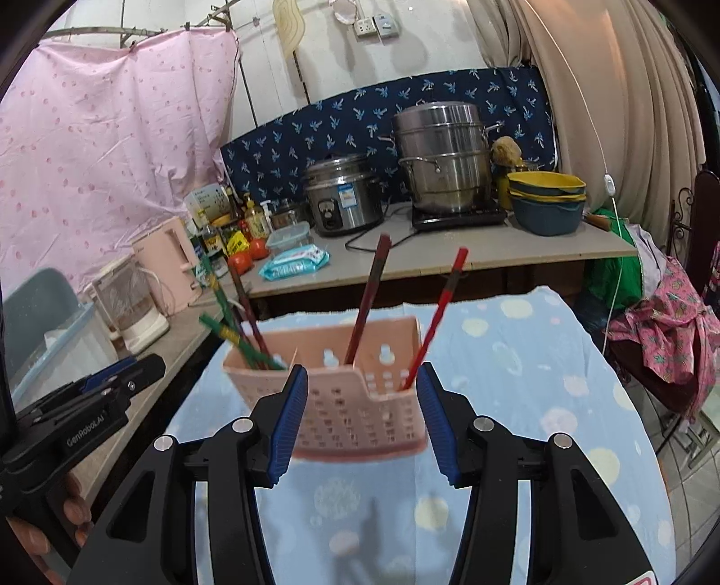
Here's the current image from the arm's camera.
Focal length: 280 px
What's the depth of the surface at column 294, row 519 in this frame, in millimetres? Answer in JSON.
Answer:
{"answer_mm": 222}
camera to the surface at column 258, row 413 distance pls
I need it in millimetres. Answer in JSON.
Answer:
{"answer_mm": 82}
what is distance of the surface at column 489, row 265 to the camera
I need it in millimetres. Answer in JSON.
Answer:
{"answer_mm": 562}
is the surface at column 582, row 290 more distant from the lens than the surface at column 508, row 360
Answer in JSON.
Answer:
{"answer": true}
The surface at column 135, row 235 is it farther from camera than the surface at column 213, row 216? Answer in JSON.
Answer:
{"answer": false}
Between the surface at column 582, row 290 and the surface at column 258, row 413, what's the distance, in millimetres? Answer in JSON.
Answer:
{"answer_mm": 936}
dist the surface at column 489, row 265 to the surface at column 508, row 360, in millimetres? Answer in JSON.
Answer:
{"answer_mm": 277}
